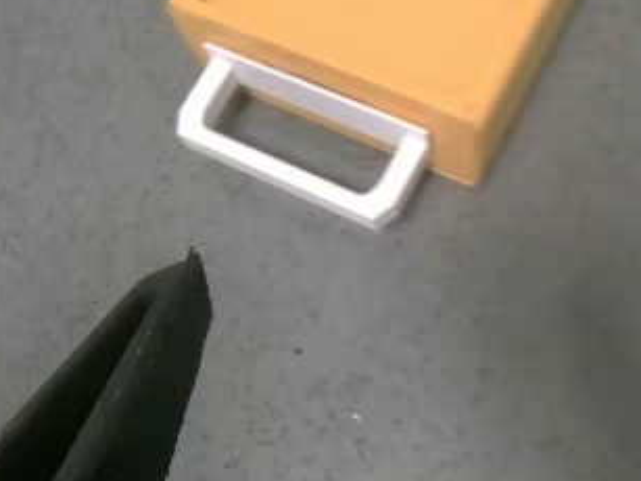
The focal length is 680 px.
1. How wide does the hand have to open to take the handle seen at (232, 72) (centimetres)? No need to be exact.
It's about 6 centimetres across.
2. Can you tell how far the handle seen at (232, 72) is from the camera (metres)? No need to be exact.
The camera is 0.41 metres from the handle seen at (232, 72).
